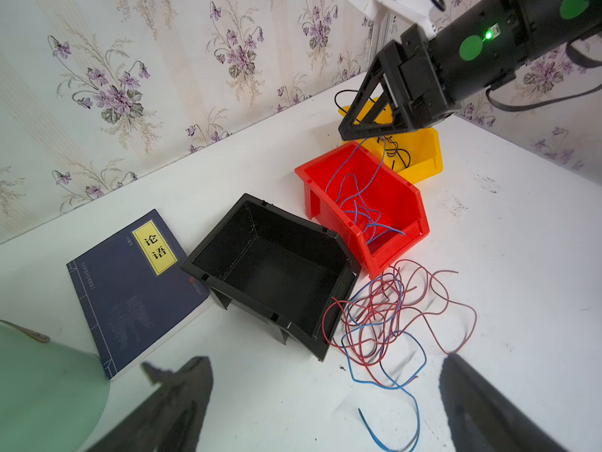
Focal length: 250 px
Suppose a person claims the dark blue book is closer to the lens than the green cup. Is that person right or wrong?

Wrong.

Seen from the camera, to align the gripper with the green cup, should I move the green cup left or right?

Right.

Stretching a string straight from the camera to each, which of the dark blue book or the green cup needs more string?

The dark blue book.

Turn this photo upside down. Is the gripper then to the right or left of the dark blue book?

Left.

Does the yellow bin at pixel <417, 165> come after or before the image centre in a right-to-left scan?

Before.

